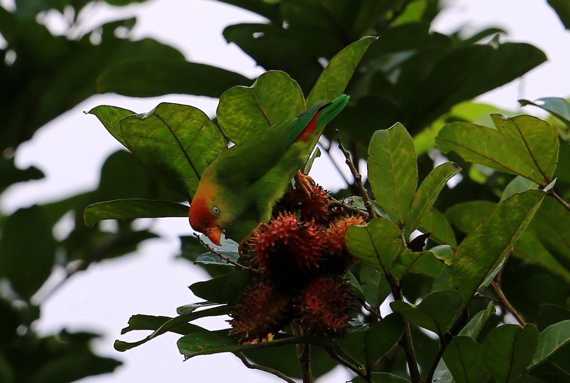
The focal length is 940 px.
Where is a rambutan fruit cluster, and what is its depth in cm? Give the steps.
Pixel: (299, 269)
Opposite edges: (279, 330), (324, 190)
Span in pixels = √((324 − 279)² + (330 − 190)²) = 147 px
Real span ≈ 8.3 cm
Distance = focal length × real span ÷ span in pixels = 940 × 8.3 ÷ 147 = 53.1 cm
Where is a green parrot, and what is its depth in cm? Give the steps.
Pixel: (257, 171)
Opposite edges: (193, 228), (346, 95)
Span in pixels = √((346 − 193)² + (228 − 95)²) = 203 px
Real span ≈ 14.2 cm
Distance = focal length × real span ÷ span in pixels = 940 × 14.2 ÷ 203 = 65.8 cm
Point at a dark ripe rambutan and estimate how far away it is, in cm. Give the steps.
Pixel: (287, 244)
Opposite edges: (252, 245), (322, 243)
Span in pixels = √((322 − 252)² + (245 − 243)²) = 70 px
Real span ≈ 3.9 cm
Distance = focal length × real span ÷ span in pixels = 940 × 3.9 ÷ 70 = 52.4 cm
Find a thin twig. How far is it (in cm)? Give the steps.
Pixel: (356, 179)
Opposite edges: (336, 130), (373, 218)
Span in pixels = √((373 − 336)² + (218 − 130)²) = 95 px
Real span ≈ 5.3 cm
Distance = focal length × real span ÷ span in pixels = 940 × 5.3 ÷ 95 = 52.4 cm
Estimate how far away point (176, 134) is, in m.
0.563
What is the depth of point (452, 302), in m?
0.510
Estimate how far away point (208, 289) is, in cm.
54.0
